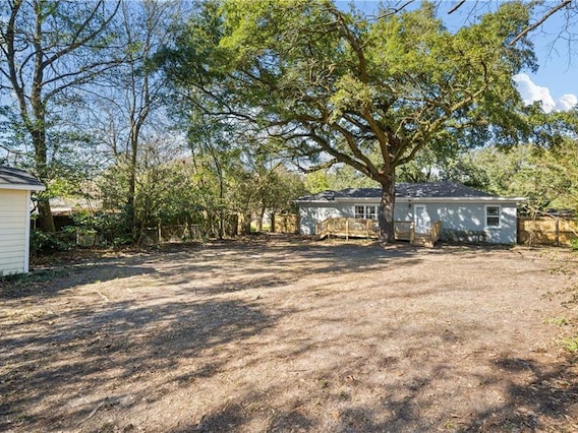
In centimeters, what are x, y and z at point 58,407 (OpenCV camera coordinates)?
(-190, 158, 277)

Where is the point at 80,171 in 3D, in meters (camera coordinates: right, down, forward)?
(-7.31, -1.59, 11.76)

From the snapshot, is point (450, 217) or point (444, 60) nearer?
point (444, 60)

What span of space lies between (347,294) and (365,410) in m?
3.66

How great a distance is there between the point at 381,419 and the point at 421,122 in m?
11.5

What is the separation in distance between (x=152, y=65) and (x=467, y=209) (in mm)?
15986

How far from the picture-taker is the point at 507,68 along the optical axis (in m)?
10.2

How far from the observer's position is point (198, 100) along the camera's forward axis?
14547 mm

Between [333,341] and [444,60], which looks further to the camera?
[444,60]

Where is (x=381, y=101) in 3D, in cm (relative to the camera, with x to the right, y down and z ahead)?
(372, -465, 1319)

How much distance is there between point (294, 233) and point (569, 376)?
20.4 m

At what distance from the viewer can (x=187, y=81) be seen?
13.2m

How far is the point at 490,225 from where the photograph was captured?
1623 cm

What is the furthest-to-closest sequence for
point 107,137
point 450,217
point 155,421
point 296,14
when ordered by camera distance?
point 450,217, point 107,137, point 296,14, point 155,421

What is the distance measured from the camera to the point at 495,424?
92.1 inches

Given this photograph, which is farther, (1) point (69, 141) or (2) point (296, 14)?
(1) point (69, 141)

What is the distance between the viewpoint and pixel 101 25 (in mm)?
12278

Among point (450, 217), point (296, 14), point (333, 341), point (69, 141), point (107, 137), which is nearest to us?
point (333, 341)

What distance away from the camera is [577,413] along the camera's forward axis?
2.44 m

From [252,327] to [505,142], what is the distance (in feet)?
47.5

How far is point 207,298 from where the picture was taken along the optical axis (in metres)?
6.13

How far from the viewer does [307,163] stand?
1857cm

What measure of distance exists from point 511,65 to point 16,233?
49.5 feet
